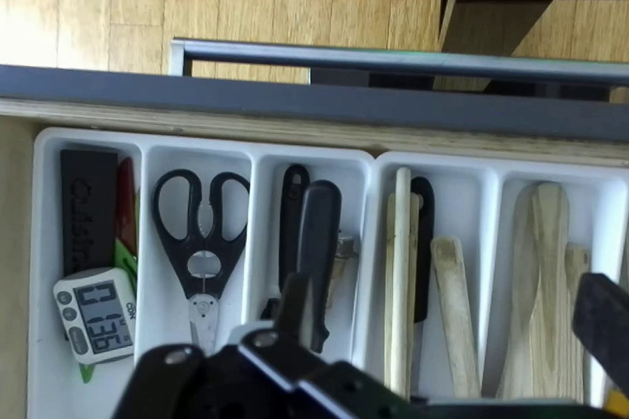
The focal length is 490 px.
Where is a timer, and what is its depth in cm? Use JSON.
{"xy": [97, 315], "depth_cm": 43.0}
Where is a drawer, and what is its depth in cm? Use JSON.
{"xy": [345, 111], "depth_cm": 33.1}
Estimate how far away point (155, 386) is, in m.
0.099
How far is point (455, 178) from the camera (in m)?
0.383
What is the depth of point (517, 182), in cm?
37.6
